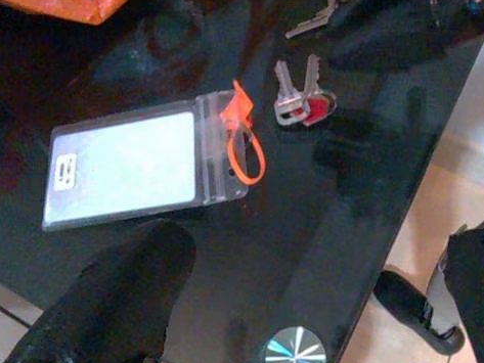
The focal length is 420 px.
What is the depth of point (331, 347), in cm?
21.6
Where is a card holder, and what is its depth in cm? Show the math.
Position in the image: (134, 166)
Endpoints: (47, 177), (227, 145)
Size in the image = √((227 - 47)² + (177 - 145)²) = 183 px
Actual size ≈ 10.3 cm
Depth = focal length · actual size / size in the image = 420 · 10.3 / 183 = 23.6 cm
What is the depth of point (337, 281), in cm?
22.6
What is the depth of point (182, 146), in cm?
22.3
